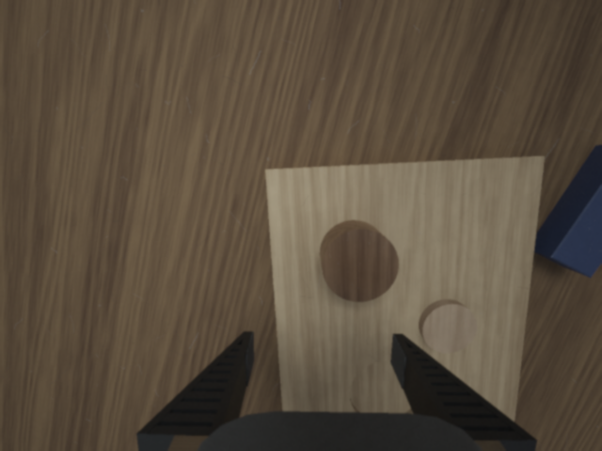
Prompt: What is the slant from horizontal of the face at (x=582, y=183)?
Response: Approximately 90°.

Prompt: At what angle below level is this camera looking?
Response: Approximately 78°.

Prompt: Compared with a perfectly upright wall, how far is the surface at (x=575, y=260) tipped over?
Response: Approximately 90°.

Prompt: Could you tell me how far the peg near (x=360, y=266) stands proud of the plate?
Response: Approximately 26 millimeters.

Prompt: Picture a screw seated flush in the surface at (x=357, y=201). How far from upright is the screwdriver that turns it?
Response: Approximately 0°.

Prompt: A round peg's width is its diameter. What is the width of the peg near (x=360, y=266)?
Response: Approximately 41 millimeters.

